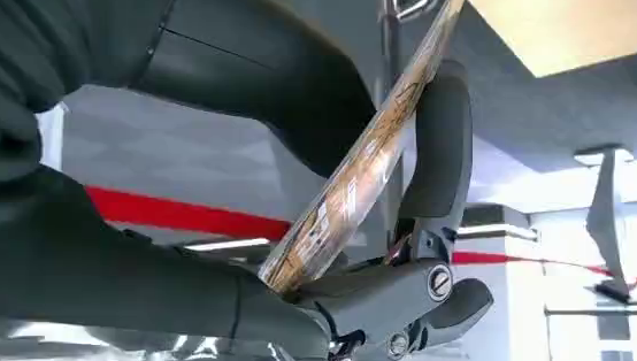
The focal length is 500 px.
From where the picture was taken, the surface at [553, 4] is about 0.38 metres away.
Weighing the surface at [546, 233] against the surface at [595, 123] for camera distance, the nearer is the surface at [595, 123].
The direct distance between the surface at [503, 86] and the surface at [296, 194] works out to 1.68 metres.
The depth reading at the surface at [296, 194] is 1.06 metres.
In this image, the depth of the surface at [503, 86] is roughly 2.35 metres.
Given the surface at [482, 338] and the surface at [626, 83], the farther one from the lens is the surface at [482, 338].
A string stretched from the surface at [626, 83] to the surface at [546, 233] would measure 3.56 metres.
